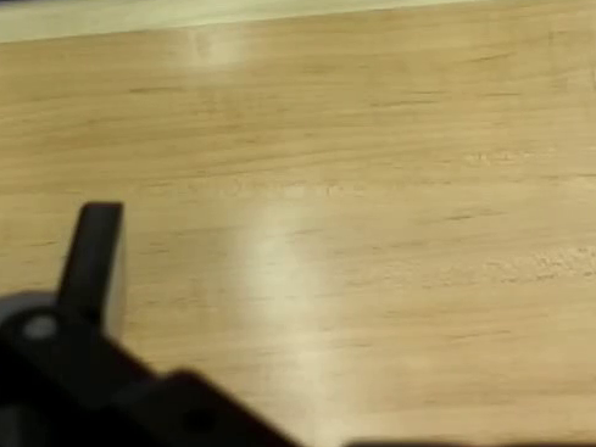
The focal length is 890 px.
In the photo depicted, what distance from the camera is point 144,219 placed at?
0.481 metres

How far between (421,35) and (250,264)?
0.153m

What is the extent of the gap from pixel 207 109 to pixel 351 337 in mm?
145

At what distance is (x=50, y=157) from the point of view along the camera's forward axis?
0.476 m

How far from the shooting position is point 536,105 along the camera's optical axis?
486 mm

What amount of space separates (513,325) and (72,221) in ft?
0.794

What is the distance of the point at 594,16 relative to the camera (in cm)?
48.3

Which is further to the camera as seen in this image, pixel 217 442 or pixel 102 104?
pixel 102 104

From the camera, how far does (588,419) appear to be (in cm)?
50.0

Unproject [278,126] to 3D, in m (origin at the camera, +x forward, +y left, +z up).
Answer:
(0.480, 0.011, 0.053)

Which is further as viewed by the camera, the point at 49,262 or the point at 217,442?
the point at 49,262

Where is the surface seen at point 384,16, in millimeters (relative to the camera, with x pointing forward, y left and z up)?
(477, -46, 111)

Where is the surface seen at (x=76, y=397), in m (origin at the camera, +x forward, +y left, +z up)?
(0.098, 0.024, -0.019)

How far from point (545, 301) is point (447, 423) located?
82 mm

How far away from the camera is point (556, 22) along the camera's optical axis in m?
0.482

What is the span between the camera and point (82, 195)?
0.479 m

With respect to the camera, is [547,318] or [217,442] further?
[547,318]

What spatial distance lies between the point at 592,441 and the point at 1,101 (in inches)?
14.32

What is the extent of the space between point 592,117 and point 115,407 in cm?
43.9

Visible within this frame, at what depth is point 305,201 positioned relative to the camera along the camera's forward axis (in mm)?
484

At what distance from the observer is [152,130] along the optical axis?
18.79 inches
